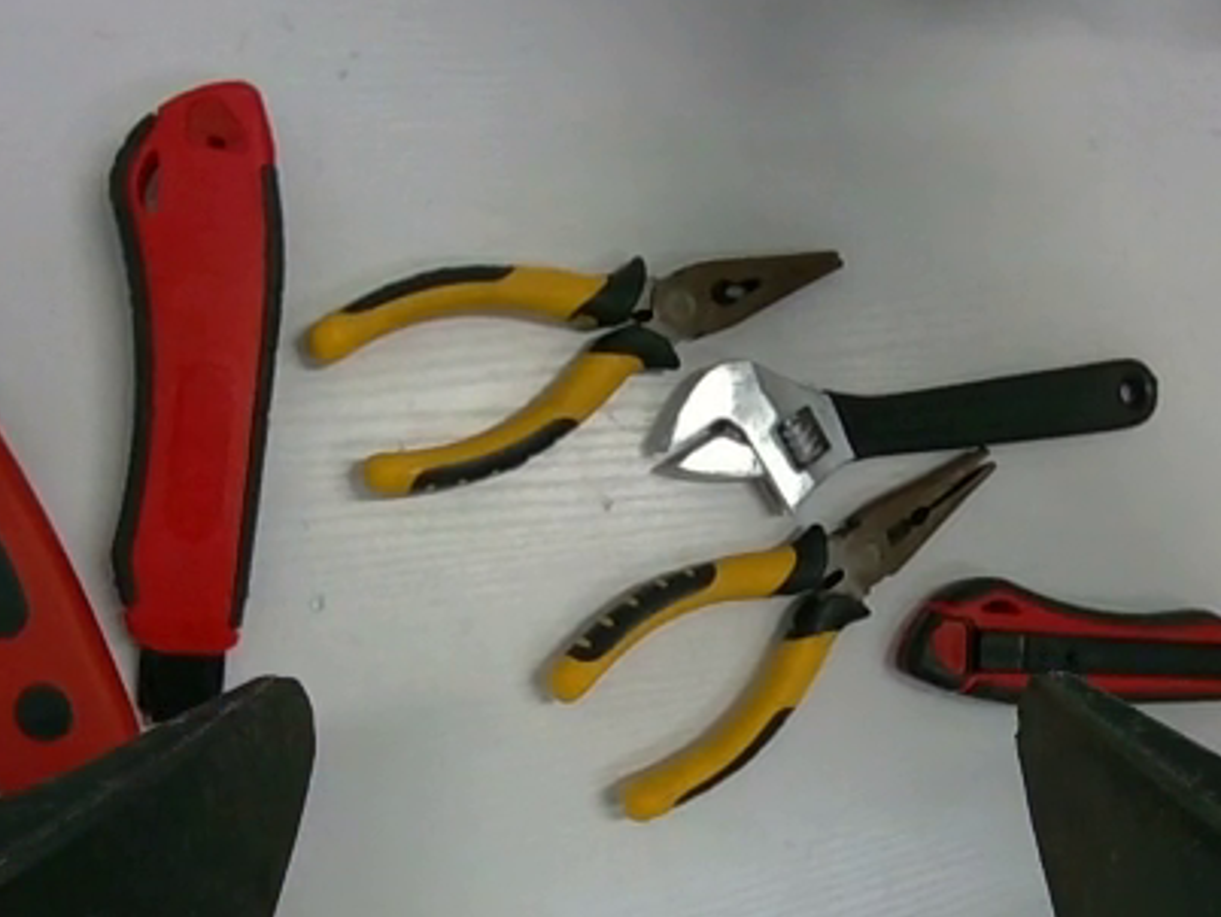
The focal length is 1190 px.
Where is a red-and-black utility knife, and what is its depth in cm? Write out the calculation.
Position in the image: (195, 189)
Opposite edges: (133, 401), (267, 400)
Size in the image = √((267 − 133)² + (401 − 400)²) = 134 px
Real size ≈ 3.1 cm
Distance from the camera = focal length × real size / size in the image = 1190 × 3.1 / 134 = 27.5 cm
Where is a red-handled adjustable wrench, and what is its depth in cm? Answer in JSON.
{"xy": [13, 642], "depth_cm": 27.5}
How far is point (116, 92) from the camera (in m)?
0.296
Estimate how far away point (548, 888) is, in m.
0.339
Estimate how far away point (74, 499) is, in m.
0.293
